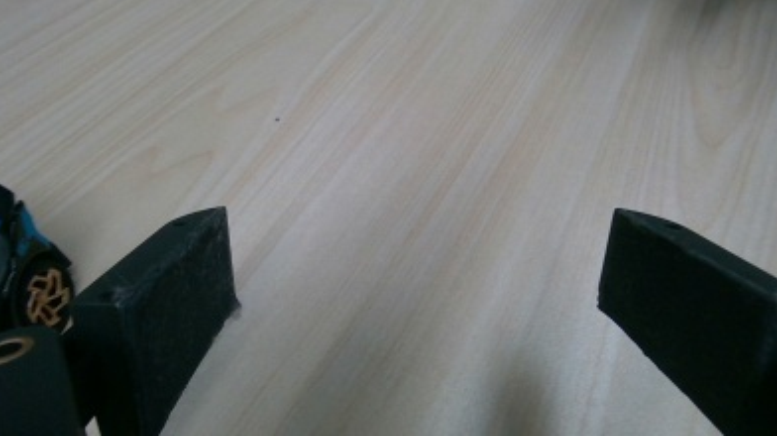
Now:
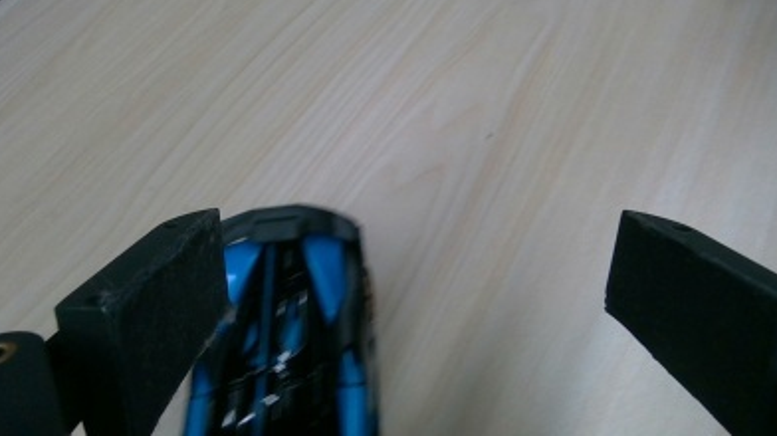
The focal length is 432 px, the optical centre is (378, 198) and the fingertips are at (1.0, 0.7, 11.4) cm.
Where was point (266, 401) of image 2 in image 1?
out of view
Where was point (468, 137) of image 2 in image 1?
[253, 121]
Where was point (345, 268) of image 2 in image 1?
out of view
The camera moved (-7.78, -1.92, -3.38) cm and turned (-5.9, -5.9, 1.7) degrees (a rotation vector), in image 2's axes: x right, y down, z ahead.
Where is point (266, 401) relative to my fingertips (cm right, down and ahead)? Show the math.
In image 1: out of view, so can't triangulate
Depth ≈ 13.3 cm
Right of the camera = (x - centre x) * depth / focal length = (266 - 378) * 13.3 / 432 = -3.4 cm
Down from the camera = (y - centre y) * depth / focal length = (401 - 198) * 13.3 / 432 = 6.2 cm
From the fingertips = (right, down, depth) - fingertips = (-3.4, 6.2, 13.3) - (1.0, 0.7, 11.4) = (-4.4, 5.5, 1.9) cm
Would the fingertips close on that exact spot? no
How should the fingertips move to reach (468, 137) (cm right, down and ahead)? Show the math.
In image 1: (253, 121)
Lens distortion: small
With the camera's turn undone = (253, 121) rotated by (5.9, 5.9, -1.7) degrees = (295, 80)
Disparity in x = 295 - 468 = -173 px
Pixels from centre = 295 - 378 = -83 px
Depth = (focal length * move right - pixels from centre * move ahead) / disparity = (432 * (-7.78) - (-83) * (-3.38)) / (-173) = (-3360.96 - 280.54) / (-173) = -3641.5 / (-173) = 21.0 cm
Right of the camera = (x - centre x) * depth / focal length = (468 - 378) * 21.0 / 432 = 4.4 cm
Down from the camera = (y - centre y) * depth / focal length = (137 - 198) * 21.0 / 432 = -3.0 cm
From the fingertips = (right, down, depth) - fingertips = (4.4, -3.0, 21.0) - (1.0, 0.7, 11.4) = (3.4, -3.7, 9.6) cm
Would the fingertips close on that exact spot? no
